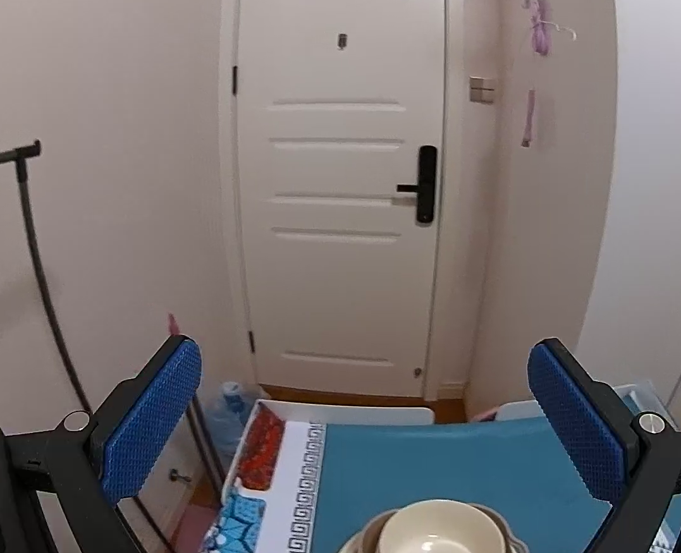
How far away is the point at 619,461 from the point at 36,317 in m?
0.833

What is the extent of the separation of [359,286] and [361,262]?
0.294ft

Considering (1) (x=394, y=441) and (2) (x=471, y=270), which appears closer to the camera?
(1) (x=394, y=441)

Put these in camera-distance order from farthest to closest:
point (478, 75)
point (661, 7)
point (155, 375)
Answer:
point (478, 75) → point (661, 7) → point (155, 375)

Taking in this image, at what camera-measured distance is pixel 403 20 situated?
3.370 ft

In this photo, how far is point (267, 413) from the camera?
596 millimetres

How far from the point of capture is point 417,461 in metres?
0.520

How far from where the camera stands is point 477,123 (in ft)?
3.700

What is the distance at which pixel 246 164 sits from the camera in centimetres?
124.4

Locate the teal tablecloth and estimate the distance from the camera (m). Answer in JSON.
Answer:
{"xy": [430, 467], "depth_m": 0.505}

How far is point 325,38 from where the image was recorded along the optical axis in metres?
1.073

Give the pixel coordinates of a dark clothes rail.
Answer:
[31,246]

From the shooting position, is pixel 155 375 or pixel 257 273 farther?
pixel 257 273

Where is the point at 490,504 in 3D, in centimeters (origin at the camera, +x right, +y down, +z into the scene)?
(18.9, 30.5, 41.9)

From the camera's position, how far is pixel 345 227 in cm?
129.6

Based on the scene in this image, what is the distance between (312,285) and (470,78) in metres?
0.891

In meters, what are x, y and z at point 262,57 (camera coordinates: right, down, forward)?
(-0.267, -0.705, 1.111)

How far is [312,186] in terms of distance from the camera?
4.117 ft

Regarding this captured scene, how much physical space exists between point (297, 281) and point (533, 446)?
3.327 feet
